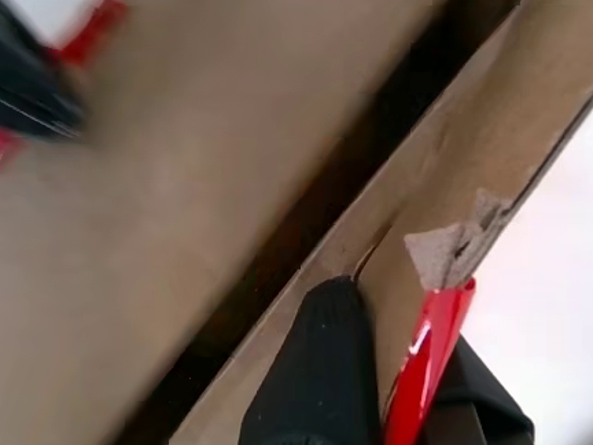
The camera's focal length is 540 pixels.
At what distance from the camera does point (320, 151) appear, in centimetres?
10.0 centimetres.
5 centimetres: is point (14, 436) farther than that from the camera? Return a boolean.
True
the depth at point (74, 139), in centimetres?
11.4 centimetres.
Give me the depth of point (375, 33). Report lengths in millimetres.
98 millimetres.
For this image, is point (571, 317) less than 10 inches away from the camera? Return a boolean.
True
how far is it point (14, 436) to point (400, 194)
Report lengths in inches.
3.3 inches.
